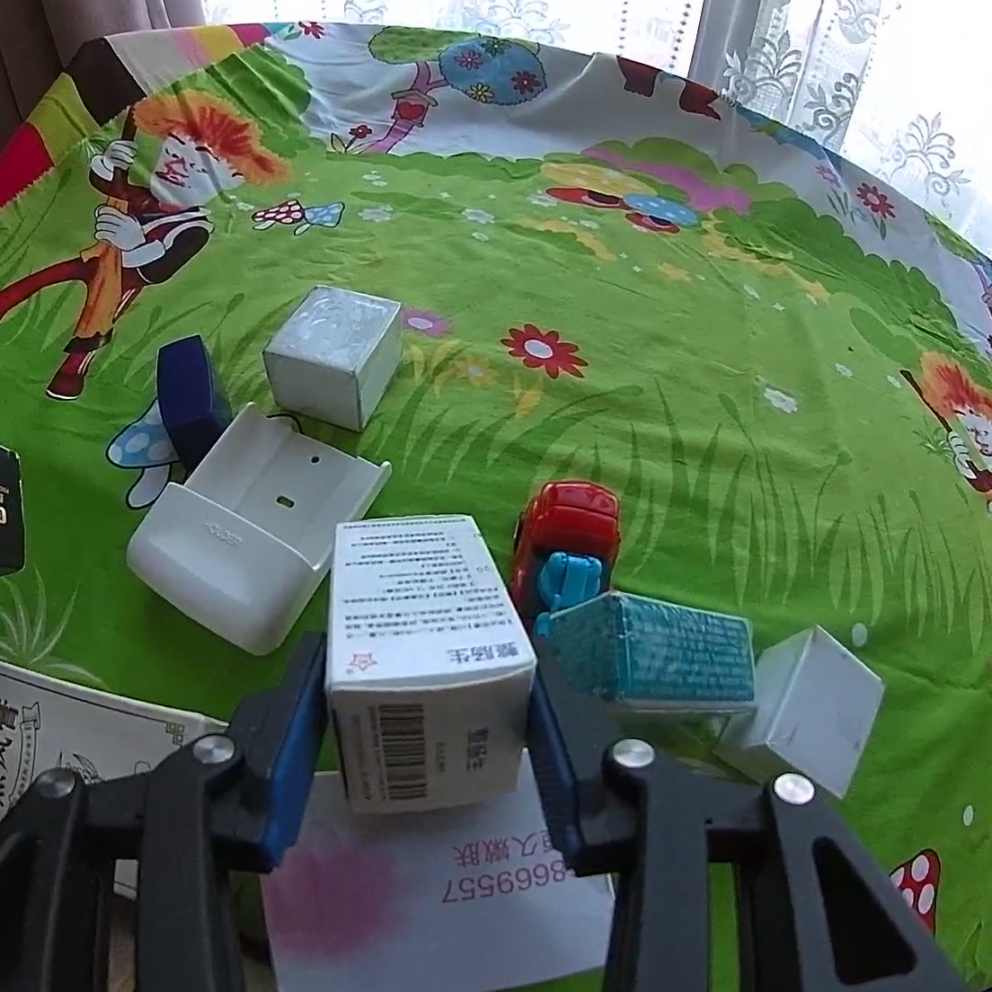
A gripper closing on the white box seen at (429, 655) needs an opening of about 3.8 cm.
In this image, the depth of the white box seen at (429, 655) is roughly 10.0 cm.
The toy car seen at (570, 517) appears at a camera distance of 16.4 cm.
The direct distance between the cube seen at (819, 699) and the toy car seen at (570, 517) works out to 10.1 cm.
